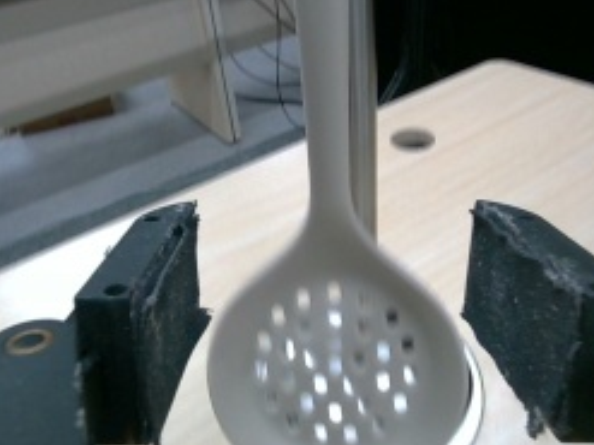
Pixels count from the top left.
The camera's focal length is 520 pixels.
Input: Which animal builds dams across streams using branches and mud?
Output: The beaver
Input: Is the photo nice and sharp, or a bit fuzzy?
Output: It's a bit soft and blurry overall.
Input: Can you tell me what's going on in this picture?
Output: A light grey slotted skimmer spoon hangs upright between two dark gripper fingers, with a pale wooden table behind it.
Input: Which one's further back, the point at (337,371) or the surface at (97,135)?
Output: surface at (97,135)
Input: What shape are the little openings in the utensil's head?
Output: Small and roundish
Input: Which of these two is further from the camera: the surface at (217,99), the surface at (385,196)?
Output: surface at (217,99)
